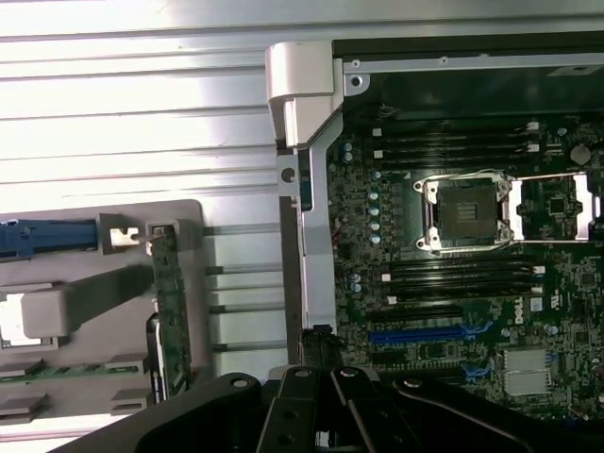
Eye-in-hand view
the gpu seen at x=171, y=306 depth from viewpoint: 31 cm
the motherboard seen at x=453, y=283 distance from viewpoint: 36 cm
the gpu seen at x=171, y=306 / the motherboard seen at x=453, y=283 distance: 26 cm
